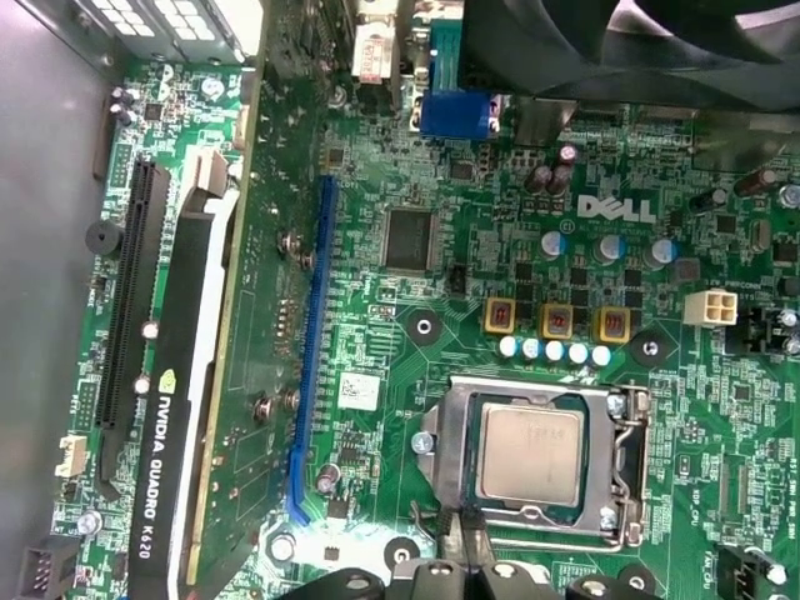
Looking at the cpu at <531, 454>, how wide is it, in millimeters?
~32 millimeters
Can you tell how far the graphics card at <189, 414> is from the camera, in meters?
~0.096 meters
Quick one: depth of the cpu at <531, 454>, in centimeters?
~15.6 centimeters
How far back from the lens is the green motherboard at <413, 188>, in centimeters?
~16.9 centimeters
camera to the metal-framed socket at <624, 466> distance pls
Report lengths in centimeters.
~15.7 centimeters
